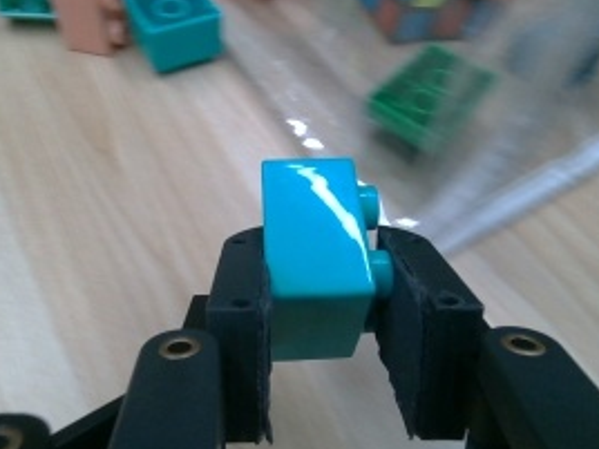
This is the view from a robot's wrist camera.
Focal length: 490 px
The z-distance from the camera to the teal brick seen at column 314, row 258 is 8.6 cm.
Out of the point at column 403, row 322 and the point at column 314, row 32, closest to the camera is the point at column 403, row 322.
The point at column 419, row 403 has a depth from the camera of 7.5 cm.
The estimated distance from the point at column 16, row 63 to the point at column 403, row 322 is 19.9 cm.
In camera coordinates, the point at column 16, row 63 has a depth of 20.0 cm.
